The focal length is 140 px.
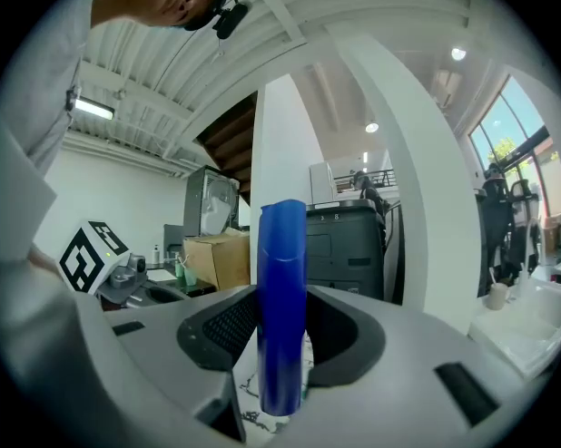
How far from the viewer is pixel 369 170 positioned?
4.56 metres

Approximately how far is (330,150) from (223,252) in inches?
211.69

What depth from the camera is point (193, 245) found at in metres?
0.84

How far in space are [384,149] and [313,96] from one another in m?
3.43

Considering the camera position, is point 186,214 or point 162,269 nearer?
point 162,269

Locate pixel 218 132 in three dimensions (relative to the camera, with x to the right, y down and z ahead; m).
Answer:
(-0.929, -1.353, 1.708)

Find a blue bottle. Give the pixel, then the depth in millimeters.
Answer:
[281,292], 82 millimeters

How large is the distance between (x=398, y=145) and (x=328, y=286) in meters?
0.73

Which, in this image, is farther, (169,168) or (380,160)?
(380,160)

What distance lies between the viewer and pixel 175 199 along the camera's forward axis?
2.73 metres

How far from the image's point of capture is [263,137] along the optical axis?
0.95 m

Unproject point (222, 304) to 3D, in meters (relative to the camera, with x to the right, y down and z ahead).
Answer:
(-0.032, 0.045, 0.068)

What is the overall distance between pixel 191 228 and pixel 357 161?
18.923 feet

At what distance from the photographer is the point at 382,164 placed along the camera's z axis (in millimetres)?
4276

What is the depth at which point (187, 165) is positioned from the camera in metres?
2.38

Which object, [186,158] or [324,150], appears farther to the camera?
[324,150]

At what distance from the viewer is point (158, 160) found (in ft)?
6.75

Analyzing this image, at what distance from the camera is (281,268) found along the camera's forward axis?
83 millimetres
